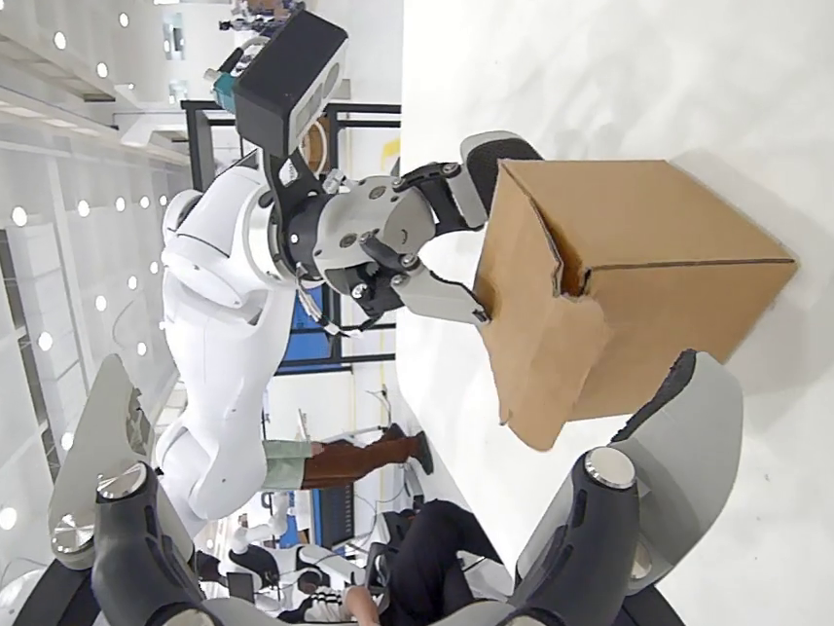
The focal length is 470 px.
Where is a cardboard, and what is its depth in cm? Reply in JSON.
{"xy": [610, 269], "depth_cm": 14.7}
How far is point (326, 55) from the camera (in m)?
0.221
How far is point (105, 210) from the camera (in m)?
5.198
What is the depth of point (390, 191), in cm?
27.3
